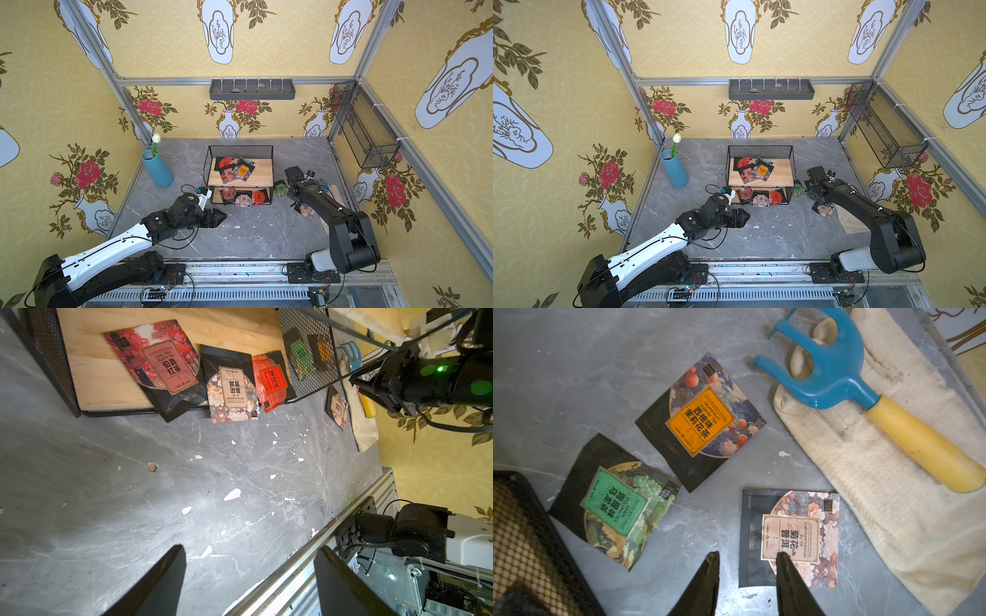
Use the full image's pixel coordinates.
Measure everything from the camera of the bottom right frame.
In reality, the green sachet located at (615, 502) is 4 inches wide.
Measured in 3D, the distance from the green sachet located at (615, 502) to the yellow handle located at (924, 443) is 10 inches.
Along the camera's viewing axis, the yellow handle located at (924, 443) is 5 inches out.
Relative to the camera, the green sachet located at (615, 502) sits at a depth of 6 inches.
